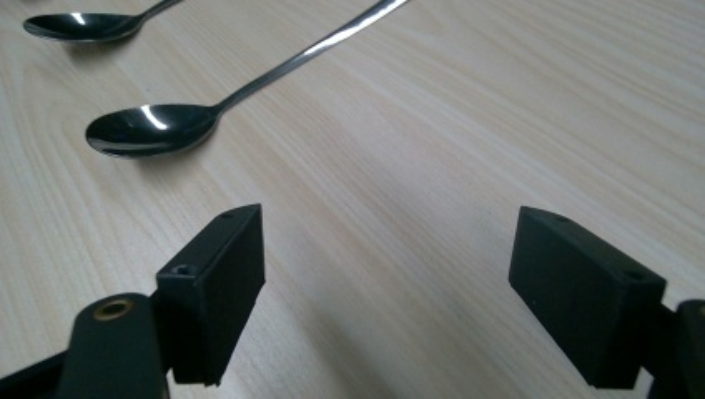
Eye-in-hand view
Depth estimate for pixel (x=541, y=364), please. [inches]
4.4 in

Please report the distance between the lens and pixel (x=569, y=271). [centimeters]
7.5 cm

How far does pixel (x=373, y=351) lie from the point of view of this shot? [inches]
4.7 in

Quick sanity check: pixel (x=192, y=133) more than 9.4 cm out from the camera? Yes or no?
yes

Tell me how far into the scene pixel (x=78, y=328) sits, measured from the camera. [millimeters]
56 mm

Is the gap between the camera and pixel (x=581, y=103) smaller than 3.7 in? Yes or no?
no

